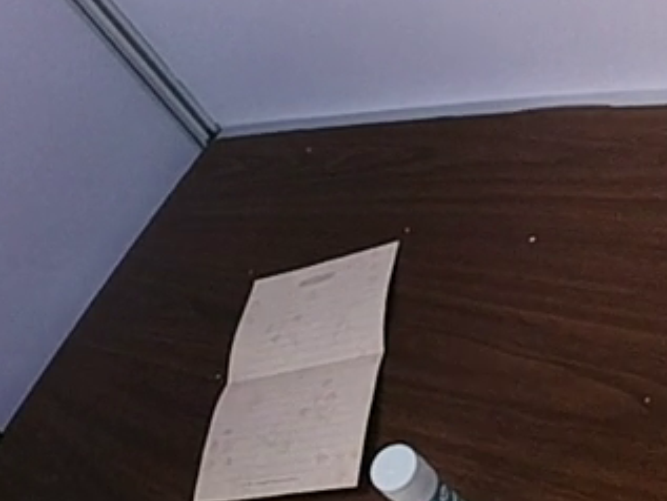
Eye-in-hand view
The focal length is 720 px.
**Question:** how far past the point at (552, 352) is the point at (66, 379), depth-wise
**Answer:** 11.3 inches, approximately.

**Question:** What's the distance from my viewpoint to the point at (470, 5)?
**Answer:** The depth is 21.7 inches.

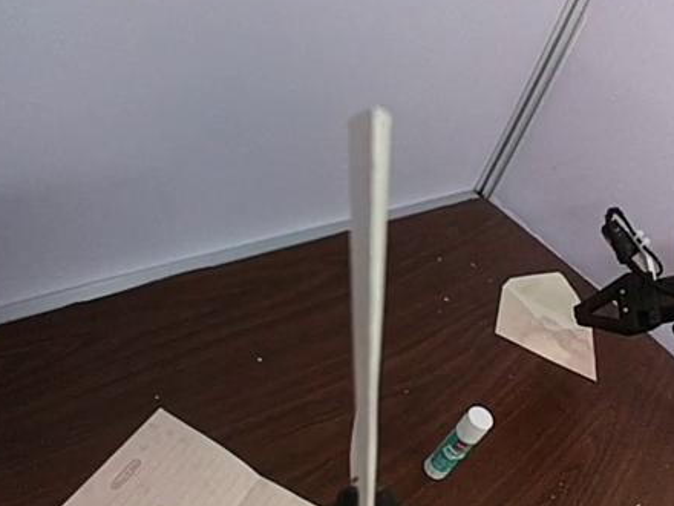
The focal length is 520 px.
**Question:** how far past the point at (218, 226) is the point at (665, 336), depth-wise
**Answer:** 7.9 inches, approximately.

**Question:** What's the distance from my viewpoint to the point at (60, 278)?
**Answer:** The depth is 18.7 inches.

